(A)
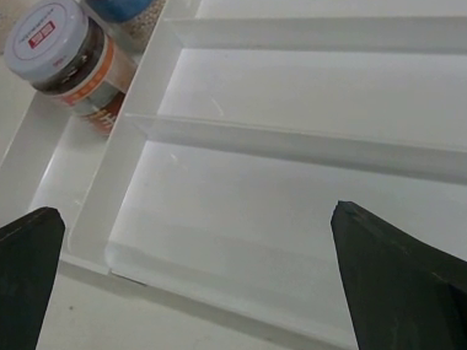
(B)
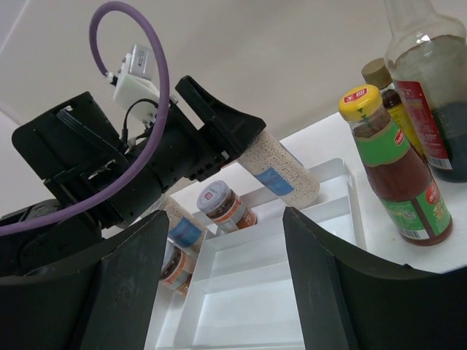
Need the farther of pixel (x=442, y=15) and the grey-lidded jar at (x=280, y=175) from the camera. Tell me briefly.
The farther one is the grey-lidded jar at (x=280, y=175).
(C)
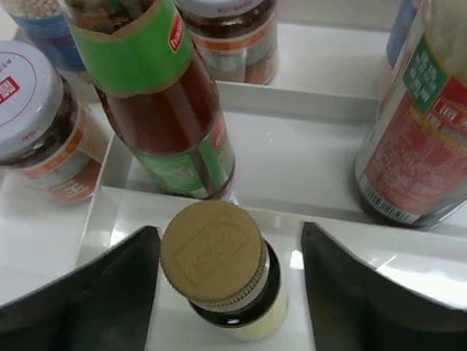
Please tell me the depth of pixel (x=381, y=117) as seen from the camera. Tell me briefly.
Approximately 0.191 m.
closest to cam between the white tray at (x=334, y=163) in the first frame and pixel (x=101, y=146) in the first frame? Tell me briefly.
The nearer one is the white tray at (x=334, y=163) in the first frame.
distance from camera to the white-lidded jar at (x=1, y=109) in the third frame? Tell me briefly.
Roughly 0.209 m from the viewpoint.
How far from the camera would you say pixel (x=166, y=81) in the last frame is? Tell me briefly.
Approximately 0.160 m.
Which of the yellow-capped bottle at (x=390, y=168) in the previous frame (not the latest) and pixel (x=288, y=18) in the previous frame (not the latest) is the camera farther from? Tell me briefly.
I think pixel (x=288, y=18) in the previous frame (not the latest).
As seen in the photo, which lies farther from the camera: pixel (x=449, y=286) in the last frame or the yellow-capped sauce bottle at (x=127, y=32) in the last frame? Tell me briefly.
Pixel (x=449, y=286) in the last frame is deeper.
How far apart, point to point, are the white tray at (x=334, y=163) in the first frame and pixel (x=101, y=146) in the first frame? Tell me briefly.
Around 0.184 m.
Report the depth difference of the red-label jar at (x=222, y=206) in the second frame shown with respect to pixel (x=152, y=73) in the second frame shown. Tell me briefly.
Estimated 0.158 m.
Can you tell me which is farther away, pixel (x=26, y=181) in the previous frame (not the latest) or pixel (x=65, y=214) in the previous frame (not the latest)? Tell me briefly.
Pixel (x=26, y=181) in the previous frame (not the latest) lies farther out.
